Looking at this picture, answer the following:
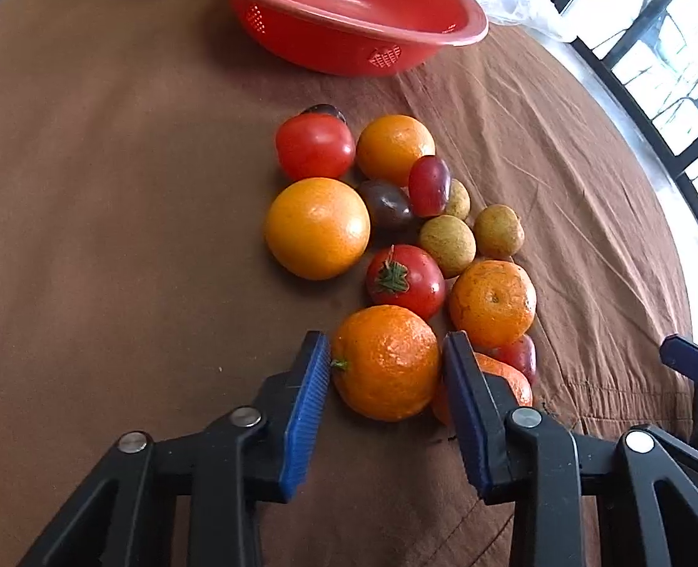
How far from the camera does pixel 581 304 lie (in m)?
0.199

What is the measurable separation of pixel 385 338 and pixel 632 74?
8.747ft

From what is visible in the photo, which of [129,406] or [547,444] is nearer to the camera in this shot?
[547,444]

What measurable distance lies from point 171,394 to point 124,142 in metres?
0.118

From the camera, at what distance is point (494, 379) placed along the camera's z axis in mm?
95

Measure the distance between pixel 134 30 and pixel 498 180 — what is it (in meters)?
0.261

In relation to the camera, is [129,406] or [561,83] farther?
[561,83]

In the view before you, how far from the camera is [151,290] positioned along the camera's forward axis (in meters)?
0.134

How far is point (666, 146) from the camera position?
153.2 centimetres

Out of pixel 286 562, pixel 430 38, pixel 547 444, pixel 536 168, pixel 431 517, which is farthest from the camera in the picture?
pixel 536 168

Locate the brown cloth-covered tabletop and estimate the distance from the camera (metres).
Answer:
(84, 220), 0.134 metres

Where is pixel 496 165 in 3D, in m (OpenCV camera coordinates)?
(0.094, -0.075, 0.225)

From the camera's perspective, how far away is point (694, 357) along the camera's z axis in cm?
14.2

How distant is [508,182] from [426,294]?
0.423ft

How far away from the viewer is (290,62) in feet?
0.689

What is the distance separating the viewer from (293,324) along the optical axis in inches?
5.76

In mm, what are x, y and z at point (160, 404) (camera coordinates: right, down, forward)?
(-66, 43, 119)

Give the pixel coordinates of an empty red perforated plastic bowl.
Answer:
[348, 9]

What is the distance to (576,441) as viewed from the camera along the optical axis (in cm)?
7.0
